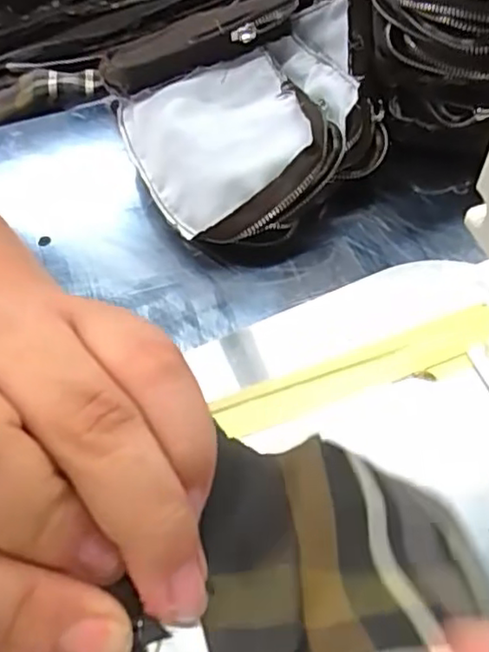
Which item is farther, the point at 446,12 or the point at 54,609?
the point at 446,12

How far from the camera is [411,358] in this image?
0.346 metres

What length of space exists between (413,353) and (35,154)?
11.93 inches

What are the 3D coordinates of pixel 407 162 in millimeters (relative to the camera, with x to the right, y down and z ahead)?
(114, -115, 441)

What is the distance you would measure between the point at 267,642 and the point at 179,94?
0.350 metres

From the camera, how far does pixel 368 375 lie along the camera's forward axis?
34.2cm

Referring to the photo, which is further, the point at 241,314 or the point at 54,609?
the point at 241,314

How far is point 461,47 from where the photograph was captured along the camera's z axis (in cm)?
35.2

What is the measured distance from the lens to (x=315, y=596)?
15.5 cm

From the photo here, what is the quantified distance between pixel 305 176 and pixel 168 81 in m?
0.121

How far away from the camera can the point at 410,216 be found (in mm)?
412

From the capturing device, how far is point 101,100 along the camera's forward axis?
48.3cm

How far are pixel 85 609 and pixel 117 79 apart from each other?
0.371 m

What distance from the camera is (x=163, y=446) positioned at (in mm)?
138

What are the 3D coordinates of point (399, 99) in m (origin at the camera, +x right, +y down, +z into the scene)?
(0.102, -0.149, 0.410)

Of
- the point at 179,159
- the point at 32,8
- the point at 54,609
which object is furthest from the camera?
the point at 32,8

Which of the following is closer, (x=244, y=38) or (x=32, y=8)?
(x=244, y=38)

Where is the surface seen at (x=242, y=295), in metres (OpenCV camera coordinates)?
(-0.001, -0.018, 0.380)

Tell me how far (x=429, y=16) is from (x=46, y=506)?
13.58 inches

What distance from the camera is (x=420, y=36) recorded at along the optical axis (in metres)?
0.371

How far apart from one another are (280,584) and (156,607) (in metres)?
0.032

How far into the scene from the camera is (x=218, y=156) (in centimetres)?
38.2

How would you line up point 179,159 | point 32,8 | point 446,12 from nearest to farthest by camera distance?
1. point 446,12
2. point 179,159
3. point 32,8
